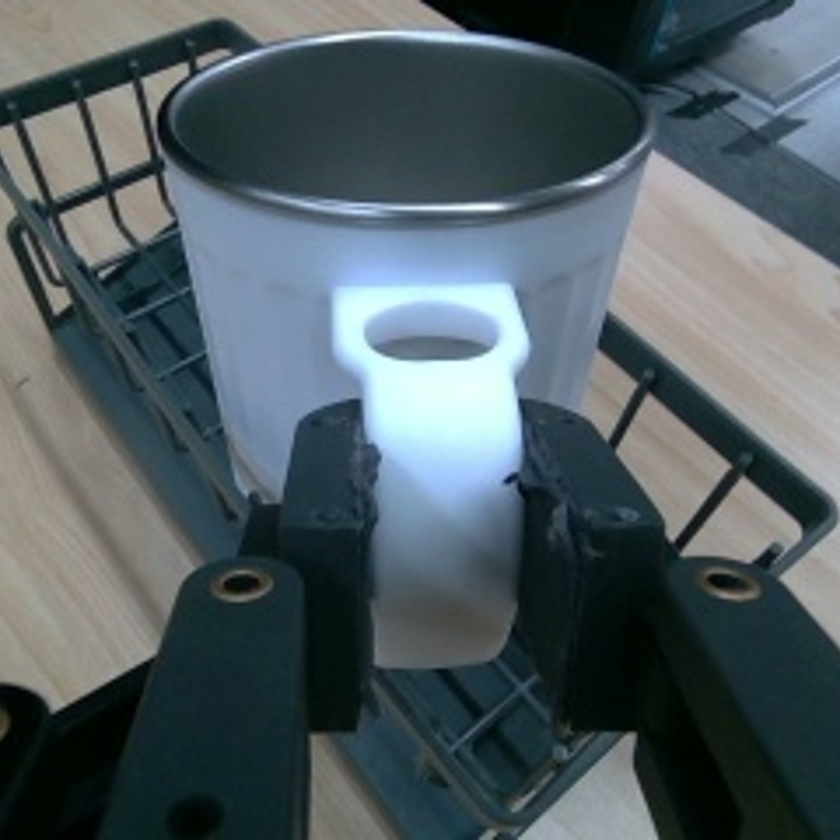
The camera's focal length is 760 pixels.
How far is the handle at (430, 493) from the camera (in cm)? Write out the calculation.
Actual span ≈ 5.0 cm
Edge pixels: (430, 288), (430, 666)
Span in the image = 666 - 288 = 378 px
Distance = focal length · actual span / span in the image = 760 · 5.0 / 378 = 10.1 cm
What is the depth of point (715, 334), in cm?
31.0
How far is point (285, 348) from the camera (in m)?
0.122
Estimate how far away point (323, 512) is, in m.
0.074
